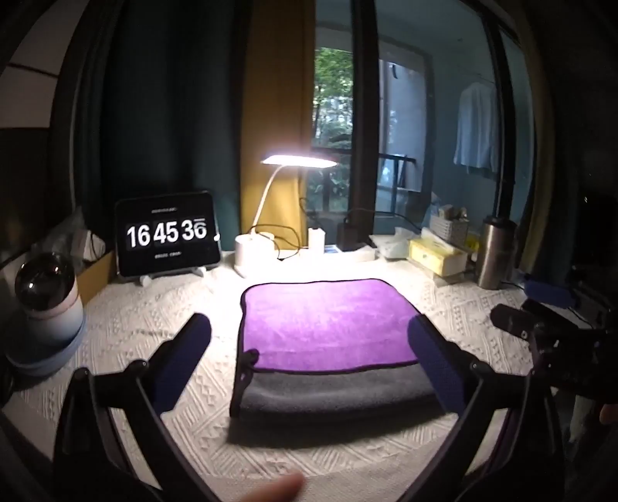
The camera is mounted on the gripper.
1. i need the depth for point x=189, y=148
18.9 in.
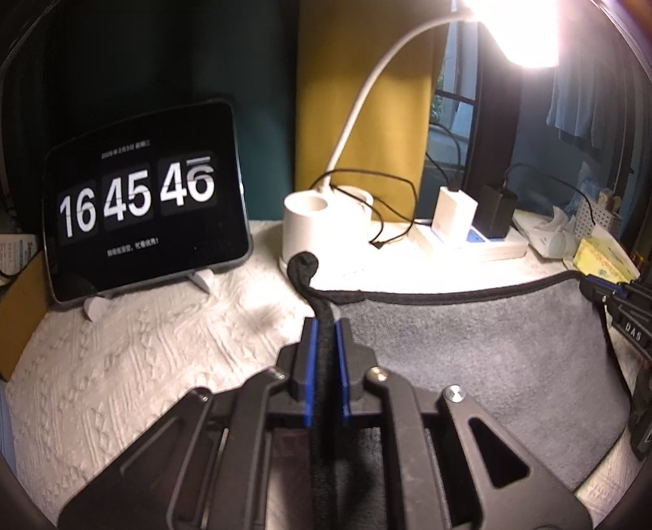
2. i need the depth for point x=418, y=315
5.8 in.
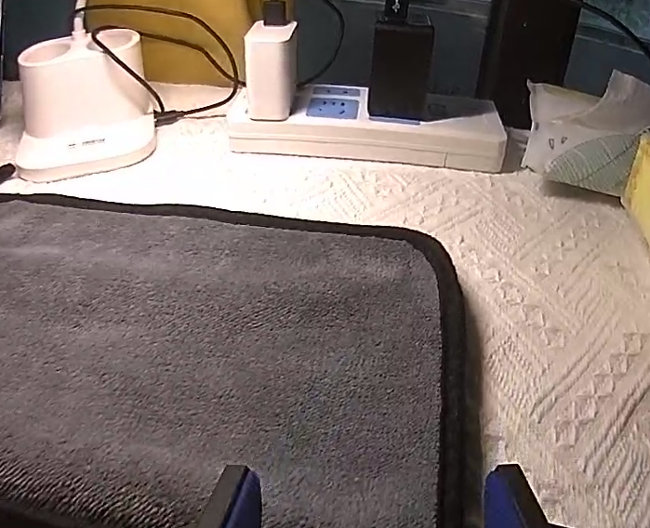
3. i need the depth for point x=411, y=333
9.5 in.
